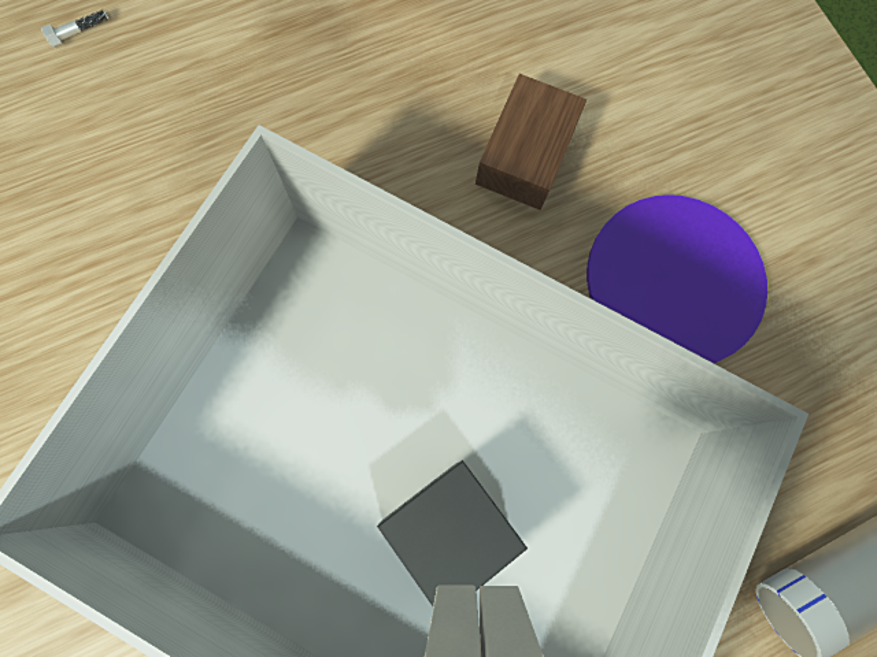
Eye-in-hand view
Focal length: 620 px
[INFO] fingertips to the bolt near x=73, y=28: 198 millimeters to the left, 211 millimeters up and 177 millimeters forward
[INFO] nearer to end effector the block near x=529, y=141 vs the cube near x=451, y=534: the cube
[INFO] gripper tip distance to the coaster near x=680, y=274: 207 millimeters
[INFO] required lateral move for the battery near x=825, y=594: right
